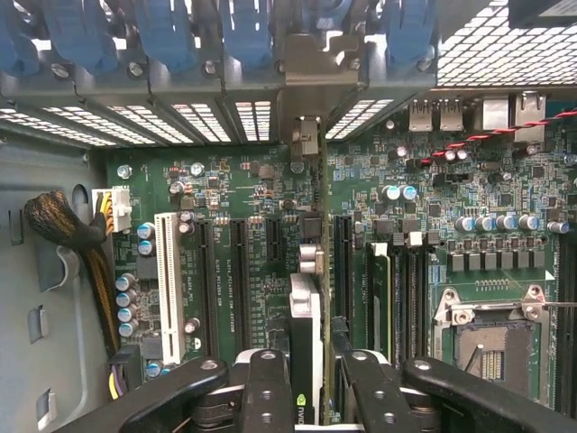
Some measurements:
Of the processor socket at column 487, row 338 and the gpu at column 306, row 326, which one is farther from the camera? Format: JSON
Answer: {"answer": "processor socket"}
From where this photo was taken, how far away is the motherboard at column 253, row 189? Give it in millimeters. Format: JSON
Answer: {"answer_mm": 210}
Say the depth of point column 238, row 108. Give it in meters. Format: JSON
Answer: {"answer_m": 0.121}
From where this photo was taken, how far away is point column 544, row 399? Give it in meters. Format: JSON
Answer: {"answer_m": 0.229}
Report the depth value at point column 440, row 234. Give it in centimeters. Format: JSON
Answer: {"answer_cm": 21.7}
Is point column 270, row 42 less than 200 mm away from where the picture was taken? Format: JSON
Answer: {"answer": true}
